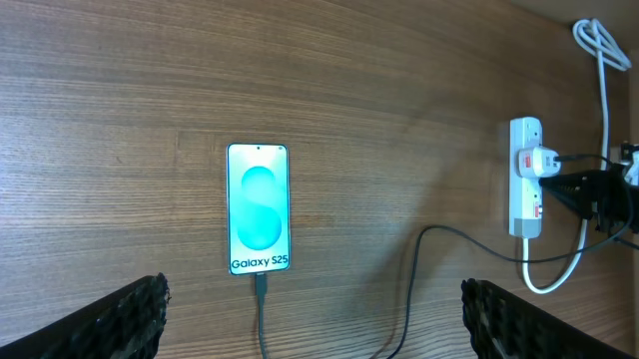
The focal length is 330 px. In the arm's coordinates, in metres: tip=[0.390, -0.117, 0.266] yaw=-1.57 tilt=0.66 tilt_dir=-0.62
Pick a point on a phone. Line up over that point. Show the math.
Phone: at (258, 205)
Going straight down, the gripper lands at: (212, 226)
Error right in the picture ≈ 0.048 m
Error up in the picture ≈ 0.023 m
Picture right, in the arm's axes = (cos(yaw), sin(yaw)) = (cos(-1.57), sin(-1.57)) = (0.001, -1.000)
Picture up, in the arm's axes = (-sin(yaw), cos(yaw)) = (1.000, 0.001)
Move = error right × picture right + error up × picture up = 0.048 × (0.001, -1.000) + 0.023 × (1.000, 0.001) = (0.023, -0.048) m
Goal = tip + move = (0.390, -0.117) + (0.023, -0.048) = (0.413, -0.165) m
Distance to move = √(0.023² + (-0.048)²) = 0.053 m
Lined up already (within 0.02 m)? 0.053 ≥ 0.02, so no
